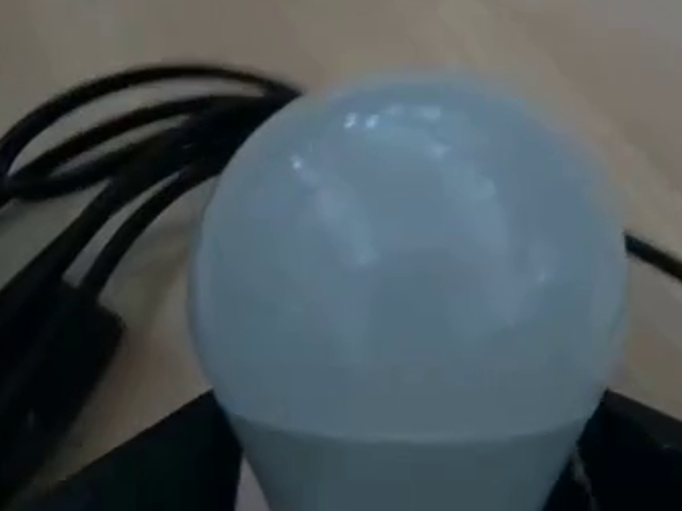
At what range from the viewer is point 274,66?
0.568 ft

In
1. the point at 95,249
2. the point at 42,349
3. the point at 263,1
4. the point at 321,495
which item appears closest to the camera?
the point at 321,495

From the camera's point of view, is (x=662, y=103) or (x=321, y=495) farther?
(x=662, y=103)

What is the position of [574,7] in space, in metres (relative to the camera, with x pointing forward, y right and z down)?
(0.167, 0.057, -0.061)

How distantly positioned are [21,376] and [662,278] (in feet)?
0.43

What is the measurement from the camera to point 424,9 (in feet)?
0.57

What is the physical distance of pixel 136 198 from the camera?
158 mm

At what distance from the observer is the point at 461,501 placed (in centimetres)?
7.8

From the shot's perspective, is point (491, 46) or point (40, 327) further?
point (491, 46)

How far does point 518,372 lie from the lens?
76mm

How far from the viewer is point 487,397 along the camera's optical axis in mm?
76

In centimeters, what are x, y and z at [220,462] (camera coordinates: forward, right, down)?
(9.0, -1.6, 2.8)

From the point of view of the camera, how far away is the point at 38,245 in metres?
0.16

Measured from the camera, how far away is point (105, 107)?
17.5 cm

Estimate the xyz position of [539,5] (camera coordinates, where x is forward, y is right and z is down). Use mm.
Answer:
(169, 49, -62)

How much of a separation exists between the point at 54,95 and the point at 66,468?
98mm

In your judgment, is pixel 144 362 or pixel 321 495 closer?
pixel 321 495

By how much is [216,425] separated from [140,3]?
0.14 meters

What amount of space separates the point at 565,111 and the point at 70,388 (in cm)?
12.7

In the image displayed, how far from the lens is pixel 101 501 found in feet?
0.22

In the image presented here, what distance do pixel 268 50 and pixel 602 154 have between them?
0.285 feet

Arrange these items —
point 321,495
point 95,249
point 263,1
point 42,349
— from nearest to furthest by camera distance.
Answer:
point 321,495 < point 42,349 < point 95,249 < point 263,1

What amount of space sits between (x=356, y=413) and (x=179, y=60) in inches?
5.13
